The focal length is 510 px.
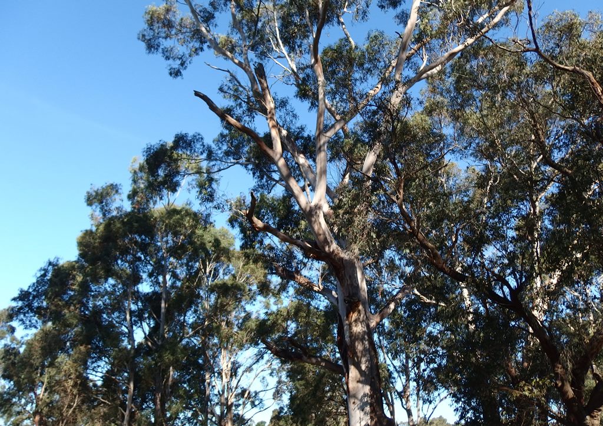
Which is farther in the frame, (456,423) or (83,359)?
(83,359)

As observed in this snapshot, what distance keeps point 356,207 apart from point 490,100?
2903 millimetres

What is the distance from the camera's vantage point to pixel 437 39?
10.4 m

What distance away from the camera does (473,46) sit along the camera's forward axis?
368 inches

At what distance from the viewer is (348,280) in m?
8.59

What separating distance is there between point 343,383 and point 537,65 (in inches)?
421

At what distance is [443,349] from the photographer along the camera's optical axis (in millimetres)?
10516

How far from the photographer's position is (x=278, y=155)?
9.95m

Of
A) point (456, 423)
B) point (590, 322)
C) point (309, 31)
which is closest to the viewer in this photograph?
point (590, 322)

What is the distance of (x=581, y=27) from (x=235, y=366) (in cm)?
1457

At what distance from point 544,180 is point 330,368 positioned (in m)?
4.79

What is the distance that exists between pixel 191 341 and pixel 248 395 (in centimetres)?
285

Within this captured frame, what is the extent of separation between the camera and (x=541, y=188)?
335 inches

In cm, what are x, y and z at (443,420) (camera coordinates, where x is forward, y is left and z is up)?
(4481, -1241, -1817)

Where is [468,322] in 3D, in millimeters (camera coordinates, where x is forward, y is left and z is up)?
(8758, -2860, -1866)

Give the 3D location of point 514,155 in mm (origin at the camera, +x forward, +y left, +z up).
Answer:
(8367, -3494, 935)

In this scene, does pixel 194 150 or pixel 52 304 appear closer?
pixel 194 150

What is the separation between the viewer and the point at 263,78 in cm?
1087

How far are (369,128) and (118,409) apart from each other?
47.3ft

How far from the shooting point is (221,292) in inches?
711

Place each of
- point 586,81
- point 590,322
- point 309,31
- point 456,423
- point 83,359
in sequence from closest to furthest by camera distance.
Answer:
1. point 586,81
2. point 590,322
3. point 456,423
4. point 309,31
5. point 83,359

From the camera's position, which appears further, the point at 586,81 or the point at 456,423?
the point at 456,423

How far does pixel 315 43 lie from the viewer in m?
10.0
